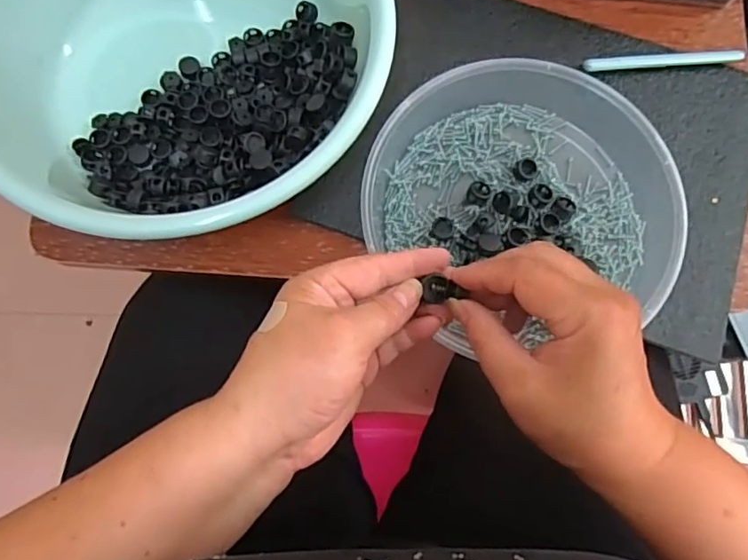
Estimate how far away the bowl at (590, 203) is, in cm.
42.4
